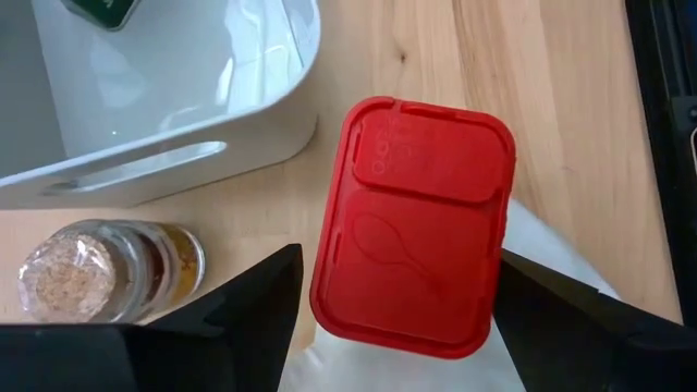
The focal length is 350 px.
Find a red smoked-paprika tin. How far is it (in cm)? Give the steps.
Location: (414, 219)
Opposite edges: (393, 347), (434, 106)
Apparent span = √((434 - 393)² + (347 - 106)²) = 244 px
Physical span ≈ 5.6 cm
Distance from the camera = focal length × physical span / apparent span = 350 × 5.6 / 244 = 8.0 cm
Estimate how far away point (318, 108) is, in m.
0.178
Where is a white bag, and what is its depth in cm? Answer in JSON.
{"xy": [326, 376], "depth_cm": 13.4}
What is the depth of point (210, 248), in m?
0.170
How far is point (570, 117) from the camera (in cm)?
18.0
